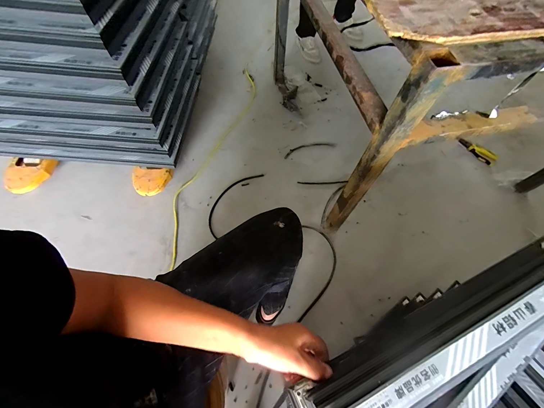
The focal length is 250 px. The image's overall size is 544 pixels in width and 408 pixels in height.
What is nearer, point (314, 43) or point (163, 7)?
point (163, 7)

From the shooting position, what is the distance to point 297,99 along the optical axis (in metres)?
1.349

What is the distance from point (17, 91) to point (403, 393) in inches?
43.43

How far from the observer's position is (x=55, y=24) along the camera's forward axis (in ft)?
1.826

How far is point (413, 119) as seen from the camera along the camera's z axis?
0.481 metres

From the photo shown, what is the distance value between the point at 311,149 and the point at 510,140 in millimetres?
1148

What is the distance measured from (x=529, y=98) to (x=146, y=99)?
2.418 m

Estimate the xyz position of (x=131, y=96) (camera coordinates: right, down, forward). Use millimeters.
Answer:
(-399, -307, 703)

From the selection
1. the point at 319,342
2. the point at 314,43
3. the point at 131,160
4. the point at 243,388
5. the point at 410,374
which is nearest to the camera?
the point at 410,374

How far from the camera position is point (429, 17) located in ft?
1.335

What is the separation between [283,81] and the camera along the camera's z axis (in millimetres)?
1390

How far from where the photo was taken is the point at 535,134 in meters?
1.289

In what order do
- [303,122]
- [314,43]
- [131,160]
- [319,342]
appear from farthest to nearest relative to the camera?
1. [314,43]
2. [303,122]
3. [131,160]
4. [319,342]

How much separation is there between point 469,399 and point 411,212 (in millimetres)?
850

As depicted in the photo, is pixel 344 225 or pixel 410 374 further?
pixel 344 225

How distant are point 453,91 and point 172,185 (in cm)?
171.6

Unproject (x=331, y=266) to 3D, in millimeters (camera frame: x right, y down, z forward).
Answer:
(230, 241, 948)

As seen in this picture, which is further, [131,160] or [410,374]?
[131,160]

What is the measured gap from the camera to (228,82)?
1456 millimetres

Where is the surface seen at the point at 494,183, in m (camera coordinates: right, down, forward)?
(1.046, -0.097, 1.162)

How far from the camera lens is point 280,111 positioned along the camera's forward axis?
1.312 metres

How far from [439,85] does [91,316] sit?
0.610m

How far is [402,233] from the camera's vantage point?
3.379 ft
